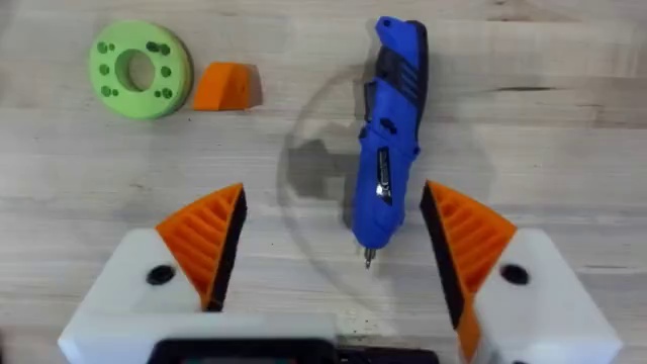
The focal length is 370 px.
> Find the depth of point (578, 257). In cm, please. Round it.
37 cm
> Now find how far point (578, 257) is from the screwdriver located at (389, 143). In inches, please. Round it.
9 in
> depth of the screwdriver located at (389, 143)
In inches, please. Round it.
12 in
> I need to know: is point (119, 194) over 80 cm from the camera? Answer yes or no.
no
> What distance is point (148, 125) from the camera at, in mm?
365 mm
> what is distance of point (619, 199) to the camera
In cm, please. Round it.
36 cm
